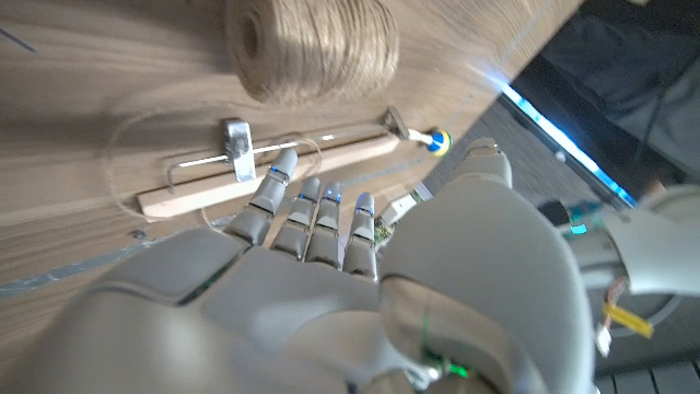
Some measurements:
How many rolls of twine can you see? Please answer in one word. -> One
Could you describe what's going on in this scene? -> A grey and white robotic hand reaches over a wooden surface. Beyond its fingers are a roll of twine and a strip of pale wood with metal parts lying by it. On the right there is a bright strip of light, a dark area and some more pale machinery.
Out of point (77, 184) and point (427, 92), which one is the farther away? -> point (427, 92)
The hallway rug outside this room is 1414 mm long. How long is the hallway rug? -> The hallway rug is 1414 mm long.
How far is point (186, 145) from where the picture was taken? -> ~20.1 cm
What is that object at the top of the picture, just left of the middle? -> It is a spool of tan, twine-like string.
